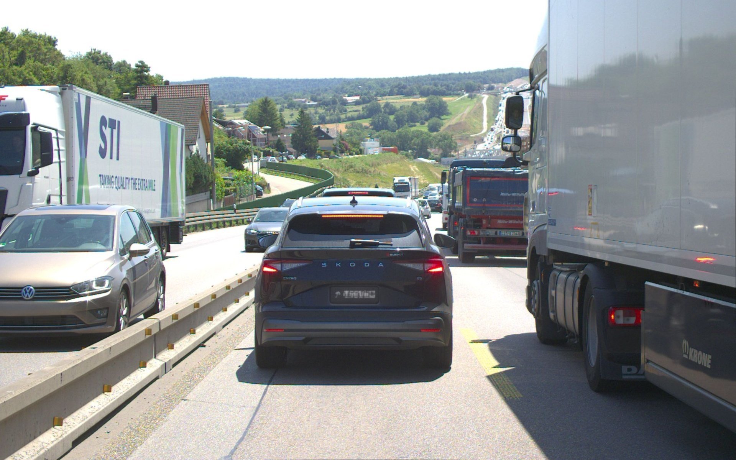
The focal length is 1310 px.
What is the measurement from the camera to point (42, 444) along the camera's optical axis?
761 centimetres

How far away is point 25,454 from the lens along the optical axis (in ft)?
23.9

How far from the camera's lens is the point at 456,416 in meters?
9.66

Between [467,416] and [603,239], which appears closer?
[467,416]

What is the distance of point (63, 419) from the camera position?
816 centimetres

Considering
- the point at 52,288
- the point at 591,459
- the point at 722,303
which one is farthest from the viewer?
the point at 52,288

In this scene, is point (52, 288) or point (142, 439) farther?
point (52, 288)

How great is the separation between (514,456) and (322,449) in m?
1.21

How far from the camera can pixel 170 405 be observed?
10.1 m

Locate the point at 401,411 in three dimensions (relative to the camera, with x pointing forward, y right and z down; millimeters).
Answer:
(9785, 267, 1380)

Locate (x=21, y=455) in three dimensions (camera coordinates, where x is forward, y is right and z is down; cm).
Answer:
(720, -189, 125)

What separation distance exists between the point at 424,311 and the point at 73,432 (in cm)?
381

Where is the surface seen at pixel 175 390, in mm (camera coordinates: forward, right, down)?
(10963, -1587, 1371)

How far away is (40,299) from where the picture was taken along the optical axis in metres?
14.8

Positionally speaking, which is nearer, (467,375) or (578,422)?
(578,422)

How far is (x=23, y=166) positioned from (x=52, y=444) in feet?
58.1

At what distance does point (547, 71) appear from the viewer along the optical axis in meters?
15.1

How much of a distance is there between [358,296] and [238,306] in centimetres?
598

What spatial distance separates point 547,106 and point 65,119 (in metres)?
13.4

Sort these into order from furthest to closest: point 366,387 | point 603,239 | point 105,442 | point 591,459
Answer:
point 366,387
point 603,239
point 105,442
point 591,459

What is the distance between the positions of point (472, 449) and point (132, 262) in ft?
25.9

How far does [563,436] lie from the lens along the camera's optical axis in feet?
28.8

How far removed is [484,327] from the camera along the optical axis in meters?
16.5
